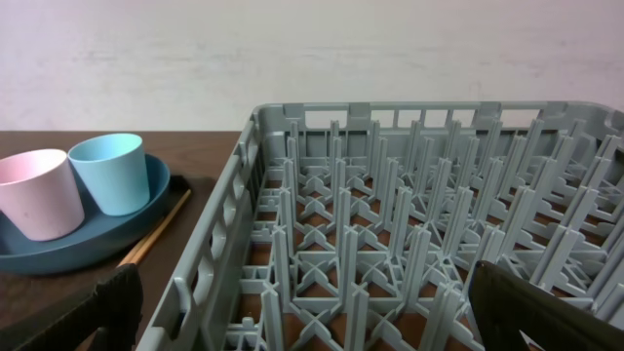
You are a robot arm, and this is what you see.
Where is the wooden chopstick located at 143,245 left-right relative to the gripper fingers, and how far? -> In the left-right direction, the wooden chopstick located at 143,245 is displaced from the claw by 17.8 cm left.
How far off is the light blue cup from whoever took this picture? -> The estimated depth of the light blue cup from the camera is 33.6 cm.
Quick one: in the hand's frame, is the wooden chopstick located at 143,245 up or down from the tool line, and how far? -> The TCP, moving up or down in the end effector's frame to center on the wooden chopstick located at 143,245, needs to go 13.7 cm down.
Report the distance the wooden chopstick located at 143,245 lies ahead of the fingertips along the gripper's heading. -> Depth-wise, along the approach, the wooden chopstick located at 143,245 lies in front of the fingers by 20.1 cm.
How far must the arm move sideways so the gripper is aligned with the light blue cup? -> For the fingers to line up with the light blue cup, the hand should shift 21.1 cm left.
